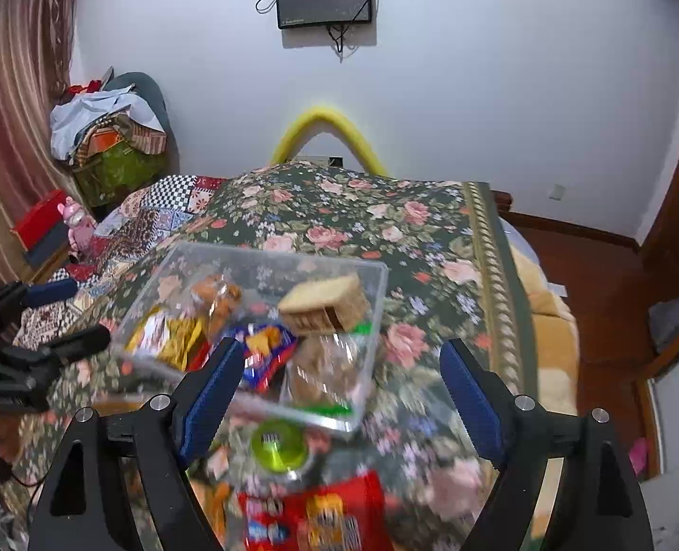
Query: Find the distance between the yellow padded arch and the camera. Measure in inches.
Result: Approximately 47.7 in
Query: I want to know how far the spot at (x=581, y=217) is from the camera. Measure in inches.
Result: Approximately 50.5 in
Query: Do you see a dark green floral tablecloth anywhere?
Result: Yes
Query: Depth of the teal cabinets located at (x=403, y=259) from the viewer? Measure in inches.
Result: Not in frame
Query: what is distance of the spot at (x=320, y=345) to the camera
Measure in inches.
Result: Approximately 10.0 in
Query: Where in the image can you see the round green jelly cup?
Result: (x=278, y=445)
